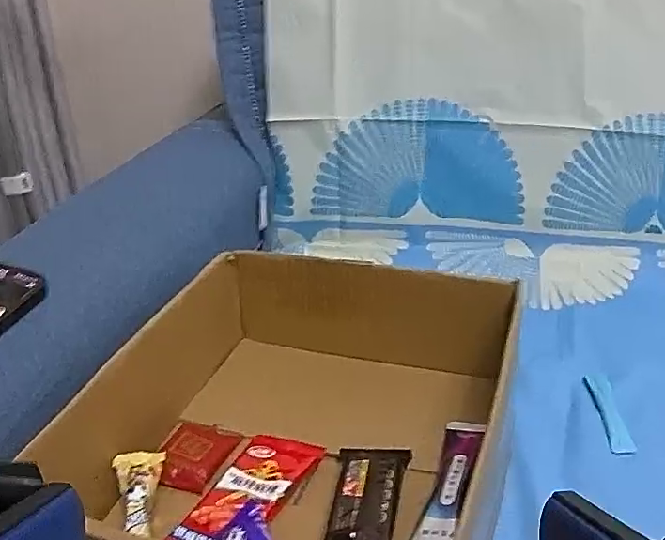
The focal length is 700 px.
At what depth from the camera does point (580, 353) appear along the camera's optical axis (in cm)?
67.4

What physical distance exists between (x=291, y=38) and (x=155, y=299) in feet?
1.346

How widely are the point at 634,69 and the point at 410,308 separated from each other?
1.406ft

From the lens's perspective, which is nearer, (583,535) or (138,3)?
(583,535)

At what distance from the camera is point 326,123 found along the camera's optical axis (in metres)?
0.878

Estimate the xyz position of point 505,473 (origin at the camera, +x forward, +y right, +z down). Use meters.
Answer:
(0.521, 0.136, 0.157)

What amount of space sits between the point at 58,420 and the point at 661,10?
76.6 centimetres

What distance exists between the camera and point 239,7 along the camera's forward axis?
87.9cm

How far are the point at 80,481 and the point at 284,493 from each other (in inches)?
5.83

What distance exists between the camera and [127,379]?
0.520 m

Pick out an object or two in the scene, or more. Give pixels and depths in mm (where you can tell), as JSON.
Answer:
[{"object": "light-blue strip", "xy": [609, 414], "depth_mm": 587}, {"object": "dark chocolate bar", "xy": [366, 509], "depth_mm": 462}, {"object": "purple-white stick", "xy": [445, 493]}, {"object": "red packet", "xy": [255, 487], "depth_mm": 498}, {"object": "open cardboard box", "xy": [489, 411]}]

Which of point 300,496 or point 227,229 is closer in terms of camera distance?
point 300,496

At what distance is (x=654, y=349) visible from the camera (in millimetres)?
663

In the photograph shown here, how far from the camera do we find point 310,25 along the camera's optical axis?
0.858 meters

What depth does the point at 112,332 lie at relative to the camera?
573 millimetres

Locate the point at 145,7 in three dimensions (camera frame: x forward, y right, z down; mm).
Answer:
(1091, -308, -444)

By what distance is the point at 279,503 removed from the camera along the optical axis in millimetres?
488

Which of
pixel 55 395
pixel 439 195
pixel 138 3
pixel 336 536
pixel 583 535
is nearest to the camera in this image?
pixel 583 535
